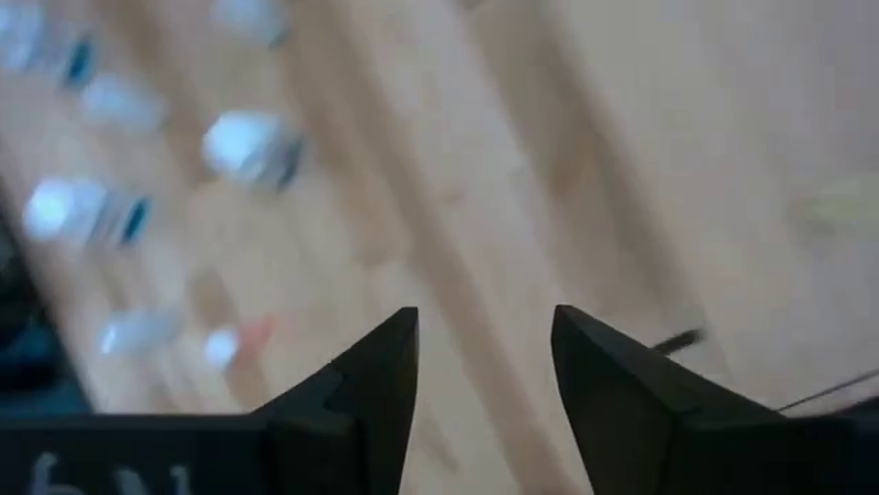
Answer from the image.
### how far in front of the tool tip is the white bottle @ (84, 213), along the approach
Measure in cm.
26.8 centimetres.

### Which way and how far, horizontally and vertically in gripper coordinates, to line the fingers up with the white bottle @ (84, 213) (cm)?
32.1 centimetres to the left; 4.6 centimetres down.

